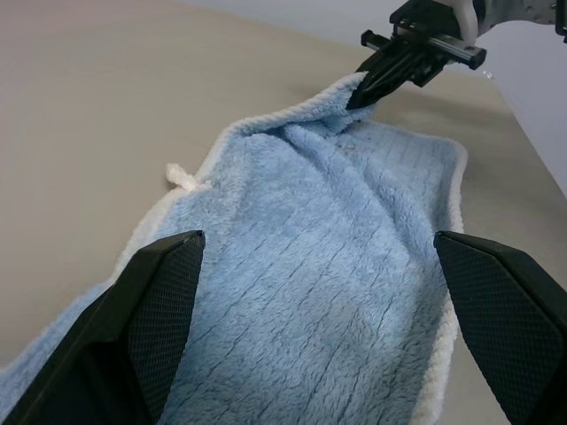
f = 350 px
depth to point 498,202 (centimetres)	23
point 305,196 range from camera (centimetres)	19
farther object (point 512,273 | point 317,330)	point 317,330
point 362,402 z distance from camera (centimetres)	11
farther item, point 254,179 vs point 404,374	point 254,179
